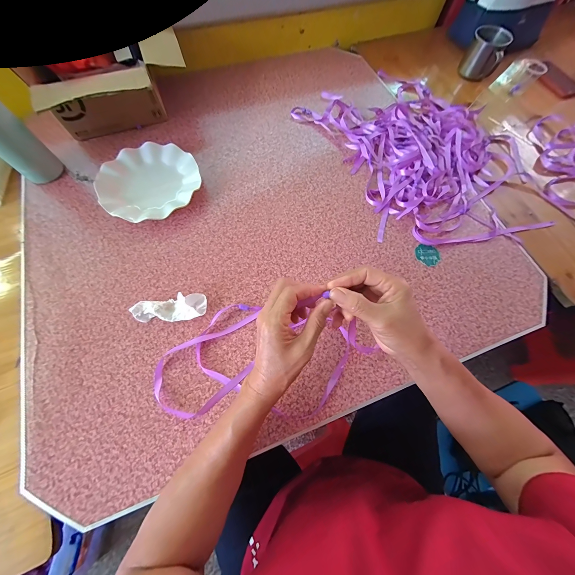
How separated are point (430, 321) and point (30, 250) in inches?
26.63

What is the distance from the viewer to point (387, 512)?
25.3cm

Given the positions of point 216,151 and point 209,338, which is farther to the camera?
point 216,151

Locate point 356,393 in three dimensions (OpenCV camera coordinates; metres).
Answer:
(0.101, 0.154, 0.350)

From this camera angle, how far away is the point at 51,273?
39.6cm

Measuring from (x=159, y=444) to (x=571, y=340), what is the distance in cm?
137.1

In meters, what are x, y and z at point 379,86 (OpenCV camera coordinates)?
(0.236, -0.514, 0.618)

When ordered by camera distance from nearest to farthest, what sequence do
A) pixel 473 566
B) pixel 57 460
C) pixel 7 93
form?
pixel 473 566
pixel 57 460
pixel 7 93

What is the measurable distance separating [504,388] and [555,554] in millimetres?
692

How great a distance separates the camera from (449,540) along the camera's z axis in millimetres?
195

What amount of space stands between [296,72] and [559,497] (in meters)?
0.872

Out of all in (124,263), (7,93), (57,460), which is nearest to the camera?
(57,460)

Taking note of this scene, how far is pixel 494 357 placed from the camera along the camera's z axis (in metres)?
1.036

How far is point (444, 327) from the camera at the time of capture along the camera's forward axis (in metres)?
0.389

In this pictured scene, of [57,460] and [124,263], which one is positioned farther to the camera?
[124,263]

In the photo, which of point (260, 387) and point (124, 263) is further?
point (124, 263)

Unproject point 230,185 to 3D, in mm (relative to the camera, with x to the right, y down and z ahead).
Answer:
(-114, -203, 482)

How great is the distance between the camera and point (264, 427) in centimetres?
33.1

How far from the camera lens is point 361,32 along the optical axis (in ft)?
2.297

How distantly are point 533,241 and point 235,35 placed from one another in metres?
0.799

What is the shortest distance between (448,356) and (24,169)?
28.49 inches

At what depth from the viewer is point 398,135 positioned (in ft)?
1.774

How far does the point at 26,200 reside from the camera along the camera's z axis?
0.450m
